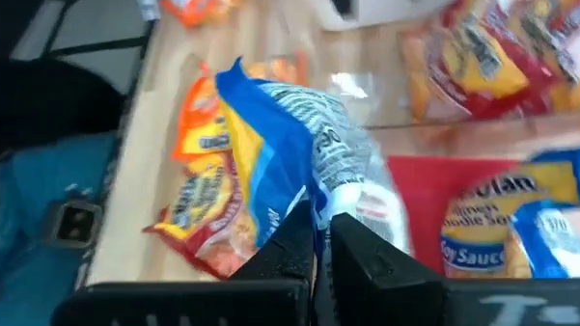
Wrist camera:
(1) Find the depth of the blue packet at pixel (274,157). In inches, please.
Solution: 4.6 inches
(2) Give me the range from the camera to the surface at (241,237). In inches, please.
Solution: 11.1 inches
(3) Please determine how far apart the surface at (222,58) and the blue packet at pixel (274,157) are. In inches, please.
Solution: 12.9 inches
